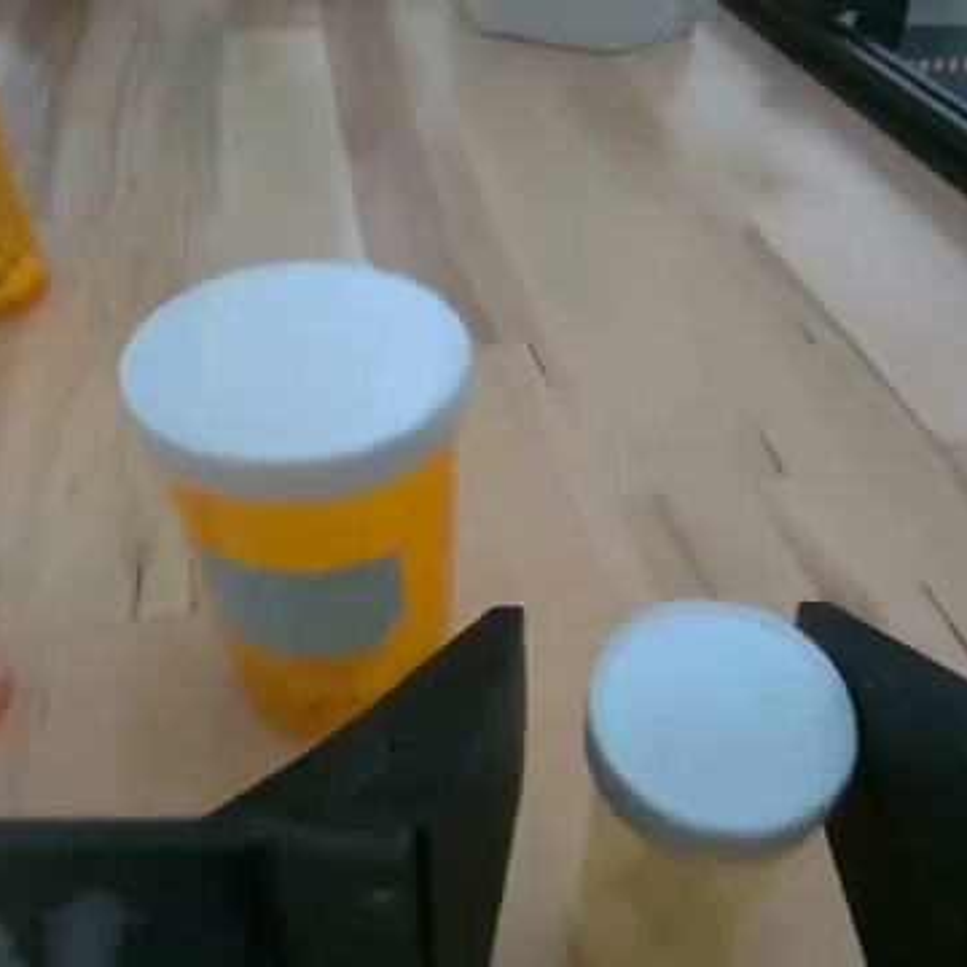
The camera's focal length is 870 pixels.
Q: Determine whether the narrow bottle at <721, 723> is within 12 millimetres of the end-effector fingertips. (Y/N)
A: N.
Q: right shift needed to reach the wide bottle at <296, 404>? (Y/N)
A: N.
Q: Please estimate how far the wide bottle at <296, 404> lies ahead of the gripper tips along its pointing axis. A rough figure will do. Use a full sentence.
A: Along the gripper's pointing direction, the wide bottle at <296, 404> lies ahead of the fingertips by 1 centimetre.
